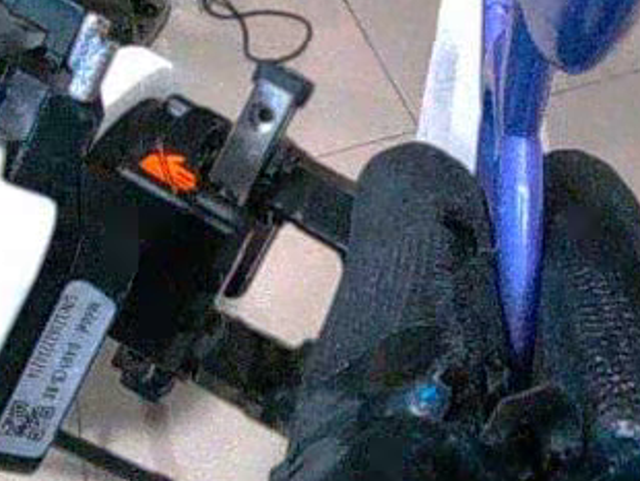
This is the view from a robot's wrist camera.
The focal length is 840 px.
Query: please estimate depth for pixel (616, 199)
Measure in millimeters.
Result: 80 mm
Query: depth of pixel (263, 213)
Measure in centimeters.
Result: 19.1 cm
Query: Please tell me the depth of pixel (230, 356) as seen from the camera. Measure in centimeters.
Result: 19.5 cm
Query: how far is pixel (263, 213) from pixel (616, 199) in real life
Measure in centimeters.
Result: 11.8 cm
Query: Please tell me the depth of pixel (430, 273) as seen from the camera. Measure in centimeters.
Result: 7.0 cm
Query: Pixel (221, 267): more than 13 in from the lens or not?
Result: no
